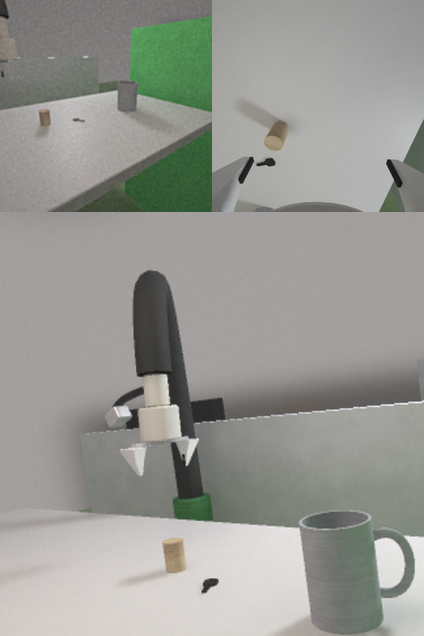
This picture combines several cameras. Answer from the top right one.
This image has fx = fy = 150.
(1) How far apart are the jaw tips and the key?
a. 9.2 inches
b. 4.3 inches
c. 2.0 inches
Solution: a. 9.2 inches
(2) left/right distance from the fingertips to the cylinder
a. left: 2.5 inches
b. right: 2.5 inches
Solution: a. left: 2.5 inches
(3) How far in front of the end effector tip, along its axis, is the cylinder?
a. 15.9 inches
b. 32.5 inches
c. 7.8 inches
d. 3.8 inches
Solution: d. 3.8 inches
